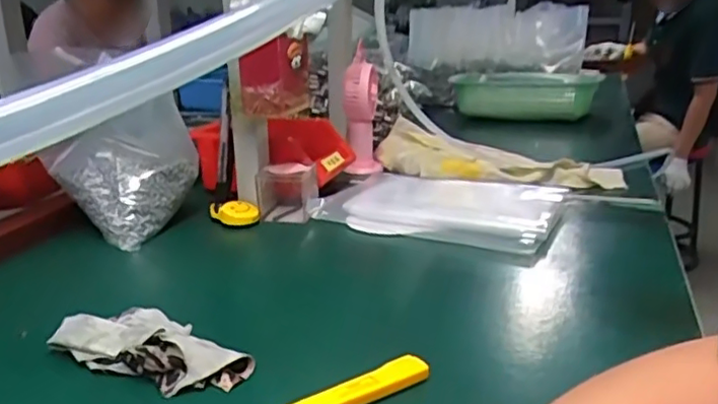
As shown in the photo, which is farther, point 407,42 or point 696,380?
point 407,42

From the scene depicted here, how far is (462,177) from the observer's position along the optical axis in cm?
77.5

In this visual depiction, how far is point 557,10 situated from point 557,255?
930 mm

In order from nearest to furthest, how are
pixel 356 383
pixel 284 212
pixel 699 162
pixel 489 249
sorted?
1. pixel 356 383
2. pixel 489 249
3. pixel 284 212
4. pixel 699 162

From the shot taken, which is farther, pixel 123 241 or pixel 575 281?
pixel 123 241

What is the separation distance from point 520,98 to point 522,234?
670 mm

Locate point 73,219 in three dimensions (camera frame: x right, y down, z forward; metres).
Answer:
(-0.315, 0.020, 0.703)

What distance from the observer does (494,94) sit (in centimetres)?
123.9

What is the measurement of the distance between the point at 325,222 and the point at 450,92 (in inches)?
34.36

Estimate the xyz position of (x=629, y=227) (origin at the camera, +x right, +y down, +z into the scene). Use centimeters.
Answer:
(28.0, 2.7, 66.8)

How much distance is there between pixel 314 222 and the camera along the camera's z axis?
695 mm

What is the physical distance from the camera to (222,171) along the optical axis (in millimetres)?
729

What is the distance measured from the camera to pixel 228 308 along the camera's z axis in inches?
23.49

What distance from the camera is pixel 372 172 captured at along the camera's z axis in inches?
34.96

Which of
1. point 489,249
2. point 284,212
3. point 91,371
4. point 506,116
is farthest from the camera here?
point 506,116

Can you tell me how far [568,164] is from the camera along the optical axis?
2.594 feet

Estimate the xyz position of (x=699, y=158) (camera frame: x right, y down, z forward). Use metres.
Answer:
(1.085, -0.137, 2.057)

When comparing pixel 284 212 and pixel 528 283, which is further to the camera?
pixel 284 212

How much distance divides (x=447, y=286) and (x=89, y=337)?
11.21 inches

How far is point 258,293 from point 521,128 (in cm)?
78.1

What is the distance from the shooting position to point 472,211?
675 millimetres

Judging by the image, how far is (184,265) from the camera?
2.130ft

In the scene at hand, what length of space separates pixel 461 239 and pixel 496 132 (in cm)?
64.1
